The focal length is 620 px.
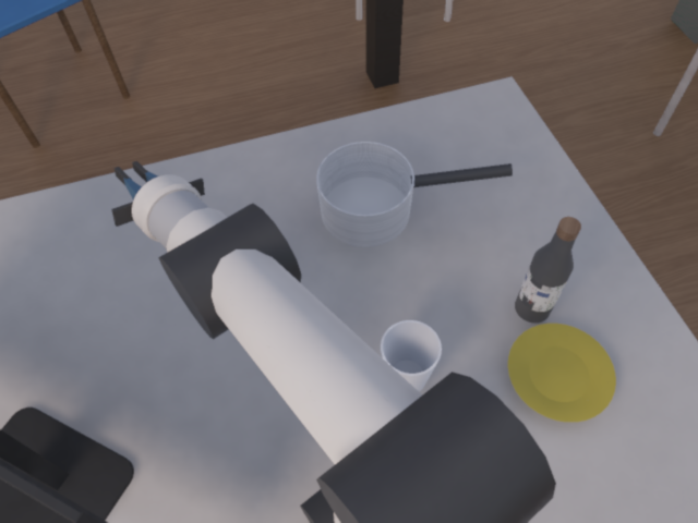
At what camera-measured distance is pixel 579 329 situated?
0.988 m

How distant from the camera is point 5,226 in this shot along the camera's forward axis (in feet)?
3.784

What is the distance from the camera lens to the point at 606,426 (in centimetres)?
91.7

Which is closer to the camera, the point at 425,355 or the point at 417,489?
the point at 417,489

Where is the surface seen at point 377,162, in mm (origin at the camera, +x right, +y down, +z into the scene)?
(54, -185, 1155)

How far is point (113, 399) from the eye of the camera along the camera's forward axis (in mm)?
962

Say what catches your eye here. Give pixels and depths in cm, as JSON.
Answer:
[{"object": "plate", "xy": [562, 373], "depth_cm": 96.1}, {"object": "pot", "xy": [377, 190], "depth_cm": 117.4}, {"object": "cup", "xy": [411, 351], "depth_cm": 95.9}, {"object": "bottle", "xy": [548, 274], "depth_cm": 89.8}]

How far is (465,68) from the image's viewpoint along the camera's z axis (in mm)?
2482

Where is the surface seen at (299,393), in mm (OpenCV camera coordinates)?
(-38, 103, 481)

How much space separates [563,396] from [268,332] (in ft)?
1.930

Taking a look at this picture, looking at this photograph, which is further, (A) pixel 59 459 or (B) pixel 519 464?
(A) pixel 59 459

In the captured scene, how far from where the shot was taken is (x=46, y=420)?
93.7 cm

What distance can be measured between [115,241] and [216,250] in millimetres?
564

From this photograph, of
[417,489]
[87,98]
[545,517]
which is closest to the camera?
[417,489]

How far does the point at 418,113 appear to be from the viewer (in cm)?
129.0

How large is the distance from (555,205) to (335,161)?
0.419 meters

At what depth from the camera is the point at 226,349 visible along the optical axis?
1004mm

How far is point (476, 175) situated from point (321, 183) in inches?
10.79
